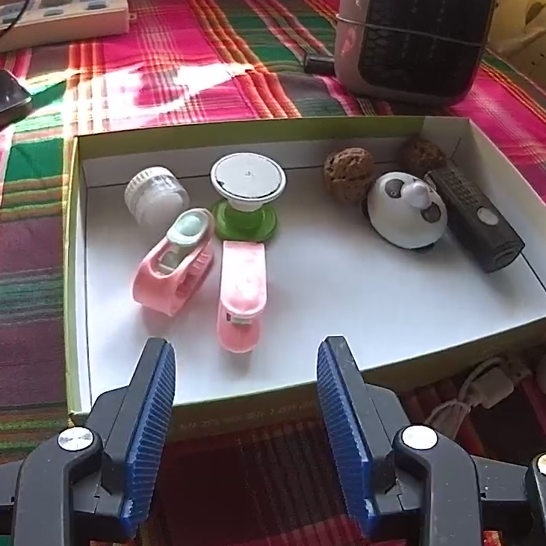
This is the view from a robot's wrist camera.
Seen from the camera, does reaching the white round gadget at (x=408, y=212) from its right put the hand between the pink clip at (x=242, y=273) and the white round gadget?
no
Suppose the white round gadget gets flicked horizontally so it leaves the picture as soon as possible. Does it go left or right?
right
